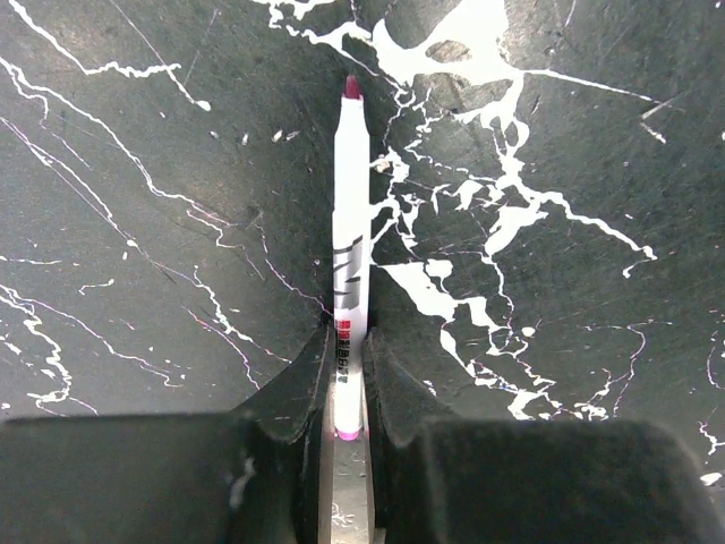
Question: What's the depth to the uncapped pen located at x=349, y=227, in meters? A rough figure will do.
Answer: 0.12 meters.

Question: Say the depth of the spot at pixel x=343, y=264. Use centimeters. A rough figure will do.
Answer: 12 centimeters.

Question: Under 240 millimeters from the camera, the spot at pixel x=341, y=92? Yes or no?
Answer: Yes.

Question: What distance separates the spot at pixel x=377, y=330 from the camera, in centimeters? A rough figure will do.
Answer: 13 centimeters.

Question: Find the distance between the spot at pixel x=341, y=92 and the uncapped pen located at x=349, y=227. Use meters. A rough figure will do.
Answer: 0.03 meters.

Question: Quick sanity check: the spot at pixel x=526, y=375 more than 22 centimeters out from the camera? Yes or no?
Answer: No.

